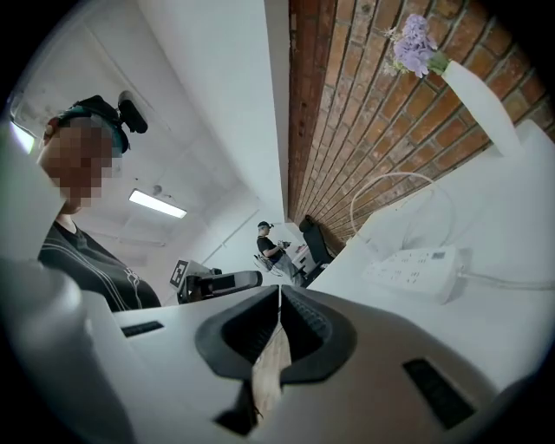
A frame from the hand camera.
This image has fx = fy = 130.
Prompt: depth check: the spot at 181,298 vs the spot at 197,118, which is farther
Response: the spot at 197,118

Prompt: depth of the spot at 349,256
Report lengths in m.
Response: 0.538m

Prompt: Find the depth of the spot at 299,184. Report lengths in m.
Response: 1.244m

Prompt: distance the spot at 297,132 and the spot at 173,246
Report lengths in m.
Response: 3.947m

